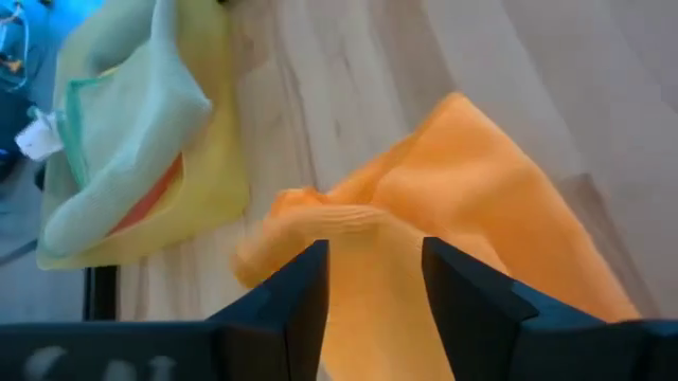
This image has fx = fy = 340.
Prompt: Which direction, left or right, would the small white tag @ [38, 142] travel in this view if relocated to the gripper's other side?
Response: right

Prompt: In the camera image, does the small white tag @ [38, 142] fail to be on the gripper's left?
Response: no

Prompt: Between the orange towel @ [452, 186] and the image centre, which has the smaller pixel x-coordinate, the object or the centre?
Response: the centre

